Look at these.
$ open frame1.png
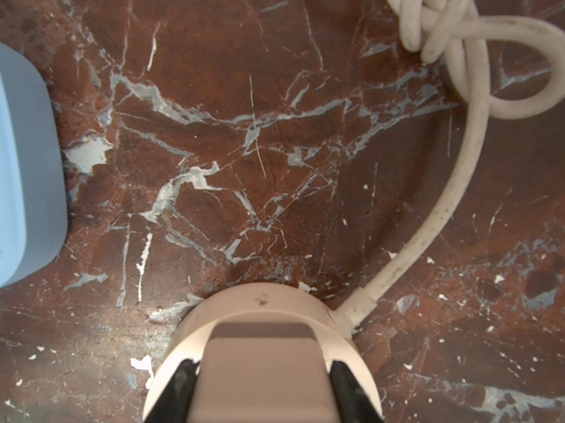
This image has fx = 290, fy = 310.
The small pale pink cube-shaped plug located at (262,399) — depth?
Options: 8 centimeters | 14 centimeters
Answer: 8 centimeters
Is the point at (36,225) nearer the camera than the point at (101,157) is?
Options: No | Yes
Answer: Yes
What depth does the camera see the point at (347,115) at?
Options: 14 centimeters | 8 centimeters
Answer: 14 centimeters
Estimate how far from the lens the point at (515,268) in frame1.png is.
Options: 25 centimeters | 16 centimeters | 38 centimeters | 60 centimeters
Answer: 16 centimeters
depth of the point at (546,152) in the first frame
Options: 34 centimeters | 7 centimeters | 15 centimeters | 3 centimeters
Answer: 15 centimeters
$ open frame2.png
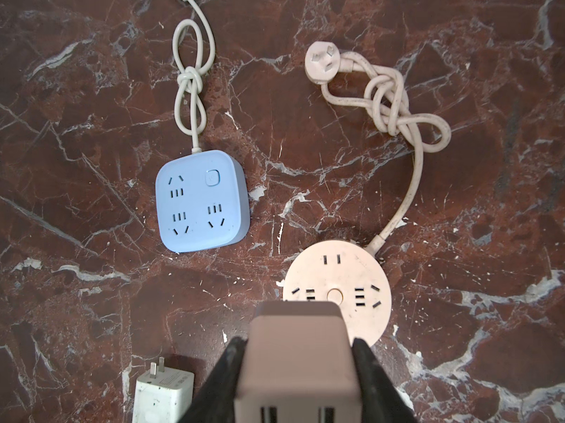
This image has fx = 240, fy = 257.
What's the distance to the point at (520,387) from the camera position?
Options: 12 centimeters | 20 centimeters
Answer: 20 centimeters
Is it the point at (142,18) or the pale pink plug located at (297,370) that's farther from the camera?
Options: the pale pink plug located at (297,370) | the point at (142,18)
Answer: the point at (142,18)
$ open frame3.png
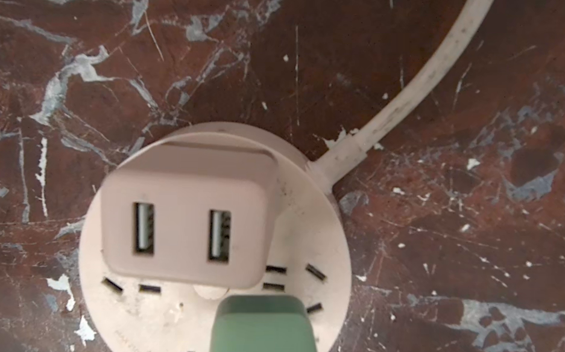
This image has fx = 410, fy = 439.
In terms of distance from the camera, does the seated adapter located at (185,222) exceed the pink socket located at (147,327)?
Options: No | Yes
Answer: No
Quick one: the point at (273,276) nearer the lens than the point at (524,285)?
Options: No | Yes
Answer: Yes
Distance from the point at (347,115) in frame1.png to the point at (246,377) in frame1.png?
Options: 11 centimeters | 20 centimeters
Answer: 11 centimeters
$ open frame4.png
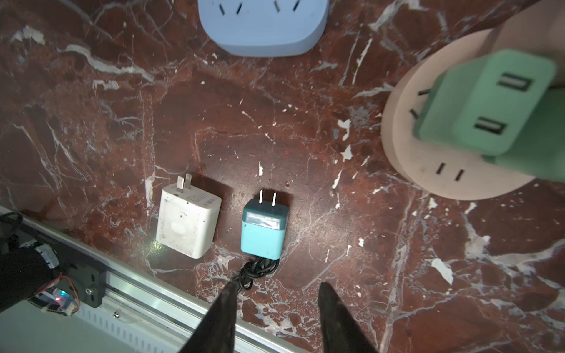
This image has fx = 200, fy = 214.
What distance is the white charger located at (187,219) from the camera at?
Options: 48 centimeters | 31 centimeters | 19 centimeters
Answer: 19 centimeters
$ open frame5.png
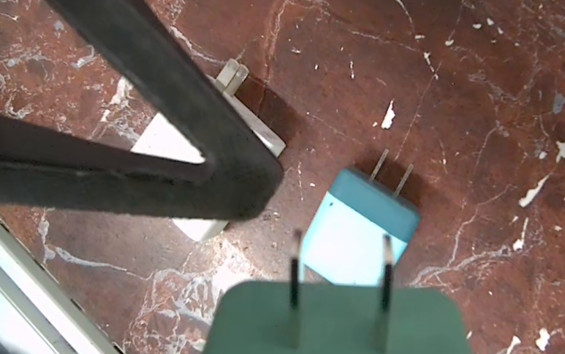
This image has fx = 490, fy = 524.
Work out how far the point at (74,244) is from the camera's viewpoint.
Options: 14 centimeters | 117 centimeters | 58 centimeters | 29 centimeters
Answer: 29 centimeters
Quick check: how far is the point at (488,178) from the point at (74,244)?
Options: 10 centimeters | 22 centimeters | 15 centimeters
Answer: 22 centimeters
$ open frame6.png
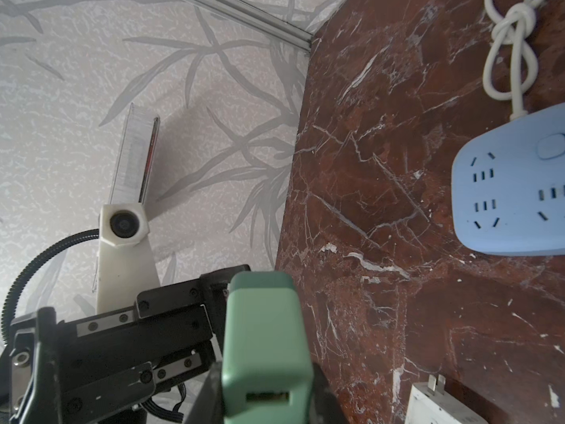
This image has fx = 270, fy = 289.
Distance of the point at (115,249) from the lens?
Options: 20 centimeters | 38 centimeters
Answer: 20 centimeters
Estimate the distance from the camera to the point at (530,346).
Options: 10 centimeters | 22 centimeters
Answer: 22 centimeters
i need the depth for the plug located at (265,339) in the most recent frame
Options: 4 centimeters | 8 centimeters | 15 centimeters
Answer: 8 centimeters
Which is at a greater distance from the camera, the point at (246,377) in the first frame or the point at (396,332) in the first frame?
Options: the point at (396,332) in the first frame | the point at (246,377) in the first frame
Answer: the point at (396,332) in the first frame
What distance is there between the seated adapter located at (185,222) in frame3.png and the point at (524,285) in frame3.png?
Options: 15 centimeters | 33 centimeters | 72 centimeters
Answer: 15 centimeters
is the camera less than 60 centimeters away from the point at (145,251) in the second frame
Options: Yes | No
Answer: Yes
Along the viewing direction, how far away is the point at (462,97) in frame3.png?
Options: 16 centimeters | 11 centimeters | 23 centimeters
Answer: 16 centimeters
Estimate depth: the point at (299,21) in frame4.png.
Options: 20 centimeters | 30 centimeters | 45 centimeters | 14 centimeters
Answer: 14 centimeters
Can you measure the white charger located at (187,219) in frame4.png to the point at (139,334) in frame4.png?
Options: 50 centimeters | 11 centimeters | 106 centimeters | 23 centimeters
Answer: 23 centimeters
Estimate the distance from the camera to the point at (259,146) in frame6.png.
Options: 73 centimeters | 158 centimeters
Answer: 73 centimeters
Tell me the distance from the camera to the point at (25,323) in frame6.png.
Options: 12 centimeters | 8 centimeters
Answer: 12 centimeters
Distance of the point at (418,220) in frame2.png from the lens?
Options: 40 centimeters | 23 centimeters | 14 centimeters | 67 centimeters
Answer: 23 centimeters
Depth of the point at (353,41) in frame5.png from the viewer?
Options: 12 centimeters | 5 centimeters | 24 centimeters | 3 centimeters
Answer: 24 centimeters
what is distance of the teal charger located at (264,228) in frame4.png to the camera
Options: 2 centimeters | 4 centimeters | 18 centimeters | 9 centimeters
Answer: 18 centimeters
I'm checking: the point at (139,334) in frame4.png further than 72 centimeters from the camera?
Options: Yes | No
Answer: No
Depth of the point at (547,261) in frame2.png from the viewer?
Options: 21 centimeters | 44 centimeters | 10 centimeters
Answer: 21 centimeters
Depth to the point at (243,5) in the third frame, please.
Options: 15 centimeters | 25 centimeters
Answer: 15 centimeters
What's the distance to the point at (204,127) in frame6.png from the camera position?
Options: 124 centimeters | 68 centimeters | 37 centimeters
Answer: 68 centimeters
